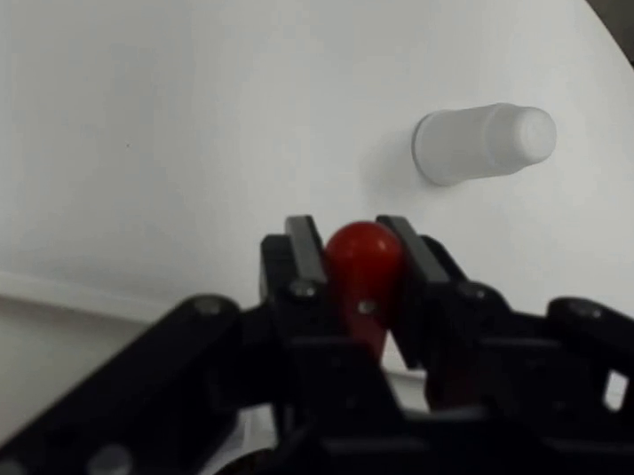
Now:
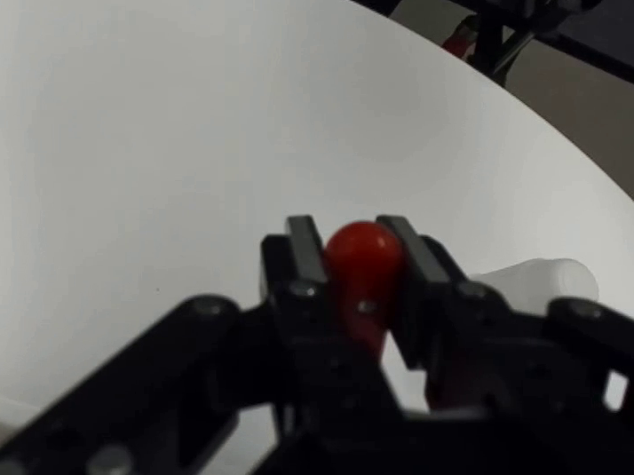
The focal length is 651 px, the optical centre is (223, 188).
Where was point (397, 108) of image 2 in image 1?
out of view
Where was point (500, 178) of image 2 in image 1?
[474, 7]
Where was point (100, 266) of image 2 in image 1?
[66, 126]
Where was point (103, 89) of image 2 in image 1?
out of view
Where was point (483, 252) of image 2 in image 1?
[450, 88]
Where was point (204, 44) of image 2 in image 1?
out of view
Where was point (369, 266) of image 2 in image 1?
on the gripper
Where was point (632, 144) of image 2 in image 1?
out of view
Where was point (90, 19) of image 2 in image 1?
out of view
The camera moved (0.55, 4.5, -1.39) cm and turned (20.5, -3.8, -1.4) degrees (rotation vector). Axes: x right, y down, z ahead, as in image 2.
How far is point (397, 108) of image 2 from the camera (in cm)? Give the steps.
In image 1: out of view, so can't triangulate
Estimated depth: about 42.7 cm
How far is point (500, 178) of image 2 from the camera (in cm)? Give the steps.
In image 1: (474, 7)
Lens distortion: small
With the camera's turn undone = (474, 7) rotated by (-20.5, 3.8, 1.4) degrees = (518, 250)
Shift in y = 250 - 178 = 72 px
Pixels from centre = 250 - 188 = 62 px
Depth = (focal length * move down - pixels from centre * move ahead) / shift = (651 * 4.5 - 62 * (-1.39)) / 72 = (2929.5 - (-86.18)) / 72 = 3015.68 / 72 = 41.9 cm
